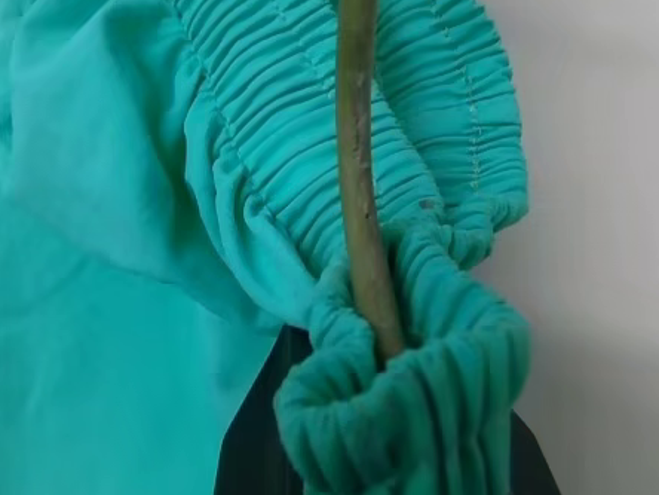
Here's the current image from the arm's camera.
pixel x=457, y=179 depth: 9.7 cm
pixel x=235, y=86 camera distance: 9.0 cm
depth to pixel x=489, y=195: 9.6 cm
